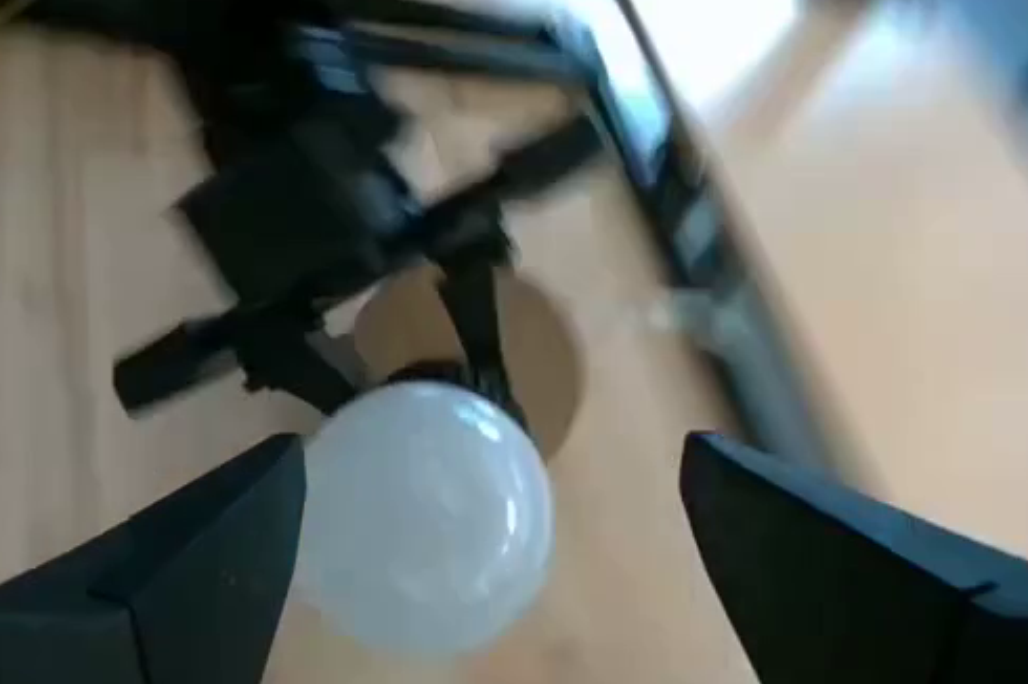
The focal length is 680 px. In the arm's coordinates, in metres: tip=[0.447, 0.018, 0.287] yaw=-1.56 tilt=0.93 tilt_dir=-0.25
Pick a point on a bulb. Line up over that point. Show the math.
Bulb: at (422, 515)
Going straight down, the gripper lands at: (408, 535)
Error right in the image ≈ 0.004 m
Error up in the image ≈ 0.005 m
Image right, in the arm's axes = (cos(yaw), sin(yaw)) = (cos(-1.56), sin(-1.56)) = (0.011, -1.000)
Image up, in the arm's axes = (-sin(yaw), cos(yaw)) = (1.000, 0.011)
Move = error right × image right + error up × image up = 0.004 × (0.011, -1.000) + 0.005 × (1.000, 0.011) = (0.005, -0.004) m
Target = tip + move = (0.447, 0.018) + (0.005, -0.004) = (0.452, 0.014) m
Distance to move = √(0.005² + (-0.004)²) = 0.006 m
Lined up already (within 0.02 m)? 0.006 < 0.02, so yes
